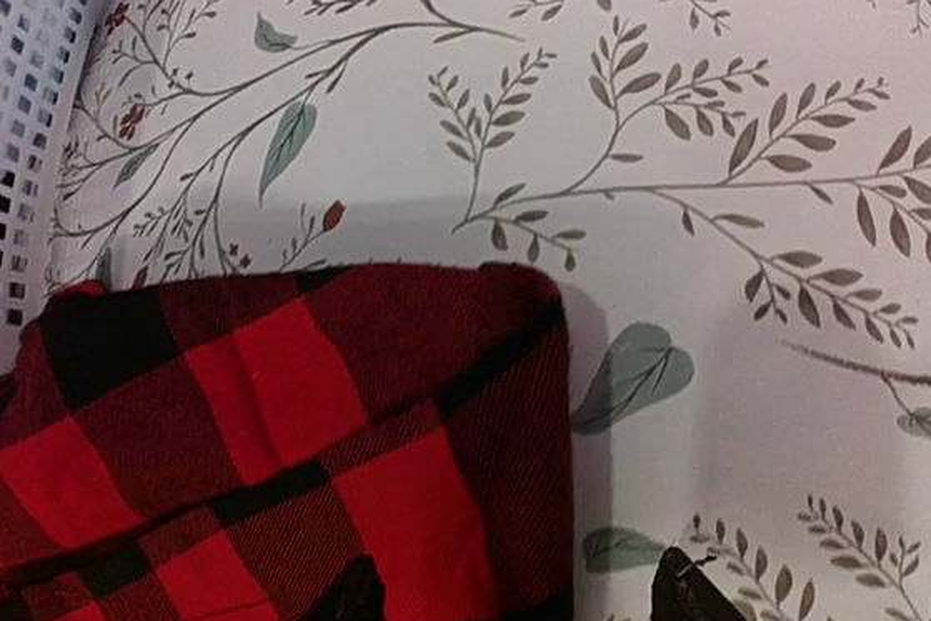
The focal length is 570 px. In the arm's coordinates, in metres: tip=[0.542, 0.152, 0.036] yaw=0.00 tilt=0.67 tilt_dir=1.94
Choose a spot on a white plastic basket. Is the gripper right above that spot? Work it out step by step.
White plastic basket: at (30, 107)
Where the gripper would land: (520, 575)
Offset right in the image ≈ -0.197 m
Offset up in the image ≈ 0.140 m
Image right, in the arm's axes = (cos(yaw), sin(yaw)) = (cos(0.00), sin(0.00)) = (1.000, 0.000)
Image up, in the arm's axes = (-sin(yaw), cos(yaw)) = (0.000, 1.000)
Move = offset right × image right + offset up × image up = -0.197 × (1.000, 0.000) + 0.140 × (0.000, 1.000) = (-0.197, 0.140) m
Target = tip + move = (0.542, 0.152) + (-0.197, 0.140) = (0.345, 0.292) m
Length of the move = √((-0.197)² + 0.140²) = 0.242 m
Lined up (within 0.02 m)? 0.242 ≥ 0.02, so no
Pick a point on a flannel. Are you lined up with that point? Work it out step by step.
Flannel: at (200, 450)
Where the gripper would land: (520, 575)
Offset right in the image ≈ -0.083 m
Offset up in the image ≈ 0.019 m
Image right, in the arm's axes = (cos(yaw), sin(yaw)) = (cos(0.00), sin(0.00)) = (1.000, 0.000)
Image up, in the arm's axes = (-sin(yaw), cos(yaw)) = (0.000, 1.000)
Move = offset right × image right + offset up × image up = -0.083 × (1.000, 0.000) + 0.019 × (0.000, 1.000) = (-0.083, 0.019) m
Target = tip + move = (0.542, 0.152) + (-0.083, 0.019) = (0.459, 0.171) m
Length of the move = √((-0.083)² + 0.019²) = 0.085 m
Lined up (within 0.02 m)? 0.085 ≥ 0.02, so no
